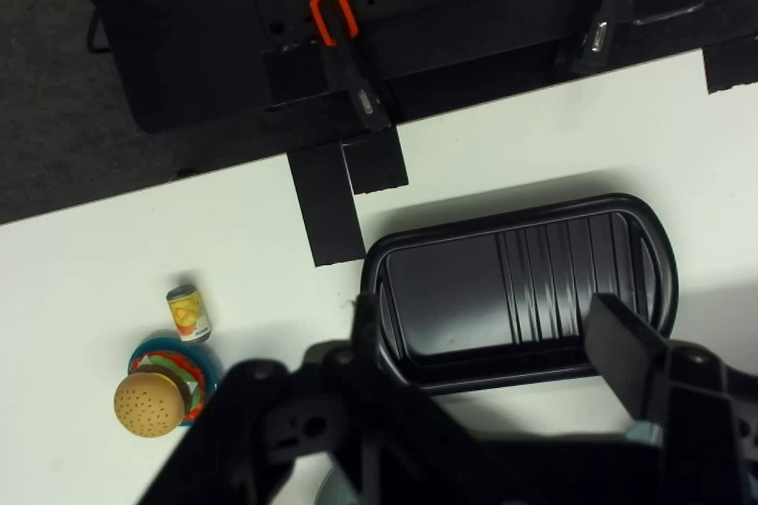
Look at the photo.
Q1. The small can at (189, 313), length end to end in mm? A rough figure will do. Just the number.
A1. 58

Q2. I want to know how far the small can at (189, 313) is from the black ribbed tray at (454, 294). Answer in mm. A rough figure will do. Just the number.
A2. 253

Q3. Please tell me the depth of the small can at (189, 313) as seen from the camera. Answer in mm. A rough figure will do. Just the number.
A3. 495

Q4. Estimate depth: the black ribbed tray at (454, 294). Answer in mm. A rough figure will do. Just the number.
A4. 472

